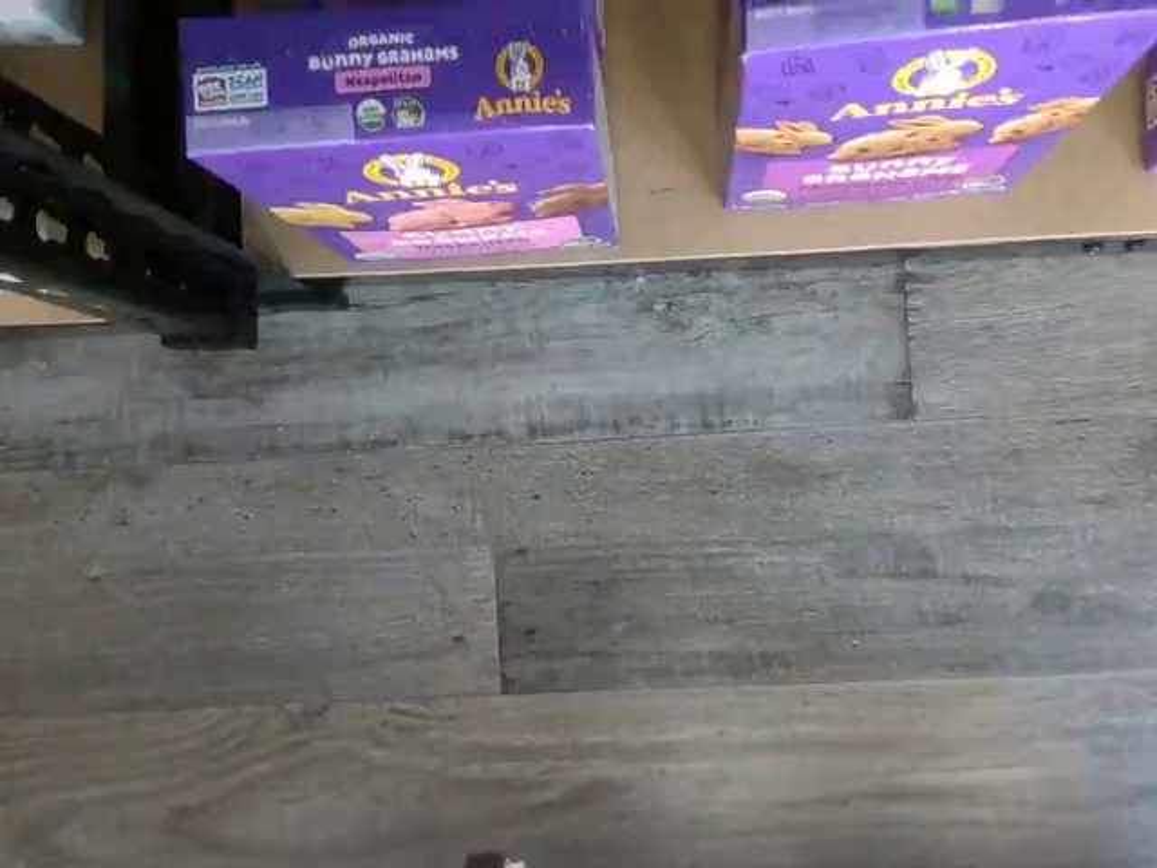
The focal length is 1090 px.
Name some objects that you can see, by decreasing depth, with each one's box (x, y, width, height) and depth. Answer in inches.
1. purple cracker box: [725, 0, 432, 208]; 15.6 in
2. purple cracker box: [181, 0, 437, 262]; 14.2 in

